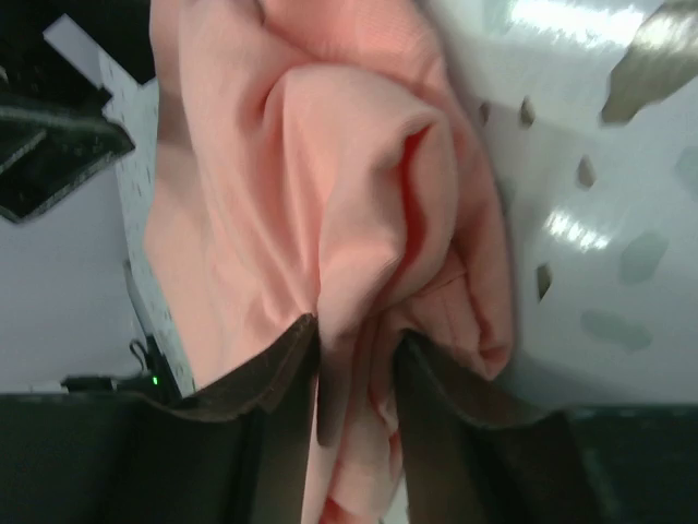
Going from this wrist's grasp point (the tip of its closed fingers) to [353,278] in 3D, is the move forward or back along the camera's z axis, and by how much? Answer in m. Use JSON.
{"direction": "back", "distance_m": 0.042}

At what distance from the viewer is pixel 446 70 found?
110mm

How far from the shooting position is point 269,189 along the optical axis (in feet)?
0.468

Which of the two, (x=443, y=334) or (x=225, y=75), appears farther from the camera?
(x=225, y=75)

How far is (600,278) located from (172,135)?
8.80 inches

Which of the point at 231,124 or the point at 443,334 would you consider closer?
the point at 443,334

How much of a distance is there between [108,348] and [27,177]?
0.835 metres

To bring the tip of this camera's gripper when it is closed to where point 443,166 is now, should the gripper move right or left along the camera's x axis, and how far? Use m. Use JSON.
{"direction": "right", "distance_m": 0.021}

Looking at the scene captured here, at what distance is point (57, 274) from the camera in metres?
0.762

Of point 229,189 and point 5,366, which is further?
point 5,366

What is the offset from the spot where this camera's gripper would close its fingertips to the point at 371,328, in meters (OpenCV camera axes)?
(0.005, -0.001, -0.028)

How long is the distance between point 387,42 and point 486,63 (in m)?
0.026

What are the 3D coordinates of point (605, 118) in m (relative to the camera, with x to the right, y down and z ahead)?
(0.048, -0.029, 0.082)

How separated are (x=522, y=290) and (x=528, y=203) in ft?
0.071

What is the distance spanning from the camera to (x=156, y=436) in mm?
35

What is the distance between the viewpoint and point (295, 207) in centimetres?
13.7

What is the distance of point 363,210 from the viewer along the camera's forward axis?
100 millimetres

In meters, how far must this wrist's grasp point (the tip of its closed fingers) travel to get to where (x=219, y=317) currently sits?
0.086

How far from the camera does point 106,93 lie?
0.267 meters

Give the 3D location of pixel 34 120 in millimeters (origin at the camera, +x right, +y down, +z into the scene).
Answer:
(-132, -60, 172)

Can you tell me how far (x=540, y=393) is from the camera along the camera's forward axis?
0.355 feet

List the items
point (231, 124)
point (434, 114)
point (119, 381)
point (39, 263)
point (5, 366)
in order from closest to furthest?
point (434, 114) → point (231, 124) → point (119, 381) → point (39, 263) → point (5, 366)

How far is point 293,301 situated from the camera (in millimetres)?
149

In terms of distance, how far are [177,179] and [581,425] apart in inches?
9.90

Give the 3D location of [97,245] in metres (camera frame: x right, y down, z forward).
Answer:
(-0.468, -0.043, 0.765)

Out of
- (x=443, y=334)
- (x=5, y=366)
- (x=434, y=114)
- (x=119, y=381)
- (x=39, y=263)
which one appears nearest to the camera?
(x=434, y=114)
